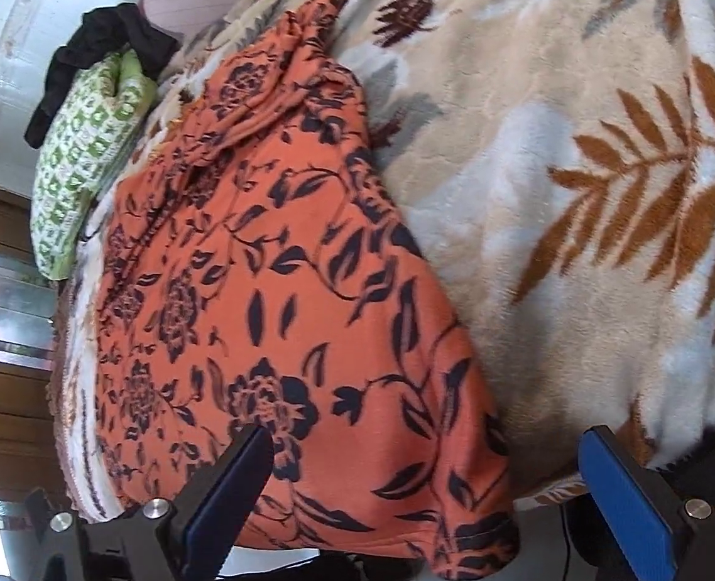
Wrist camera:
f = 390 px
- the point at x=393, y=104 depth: 244 mm
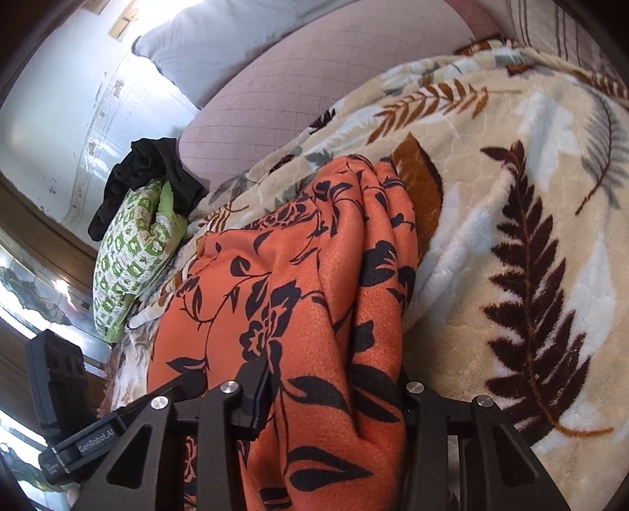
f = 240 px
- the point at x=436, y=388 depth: 118 mm
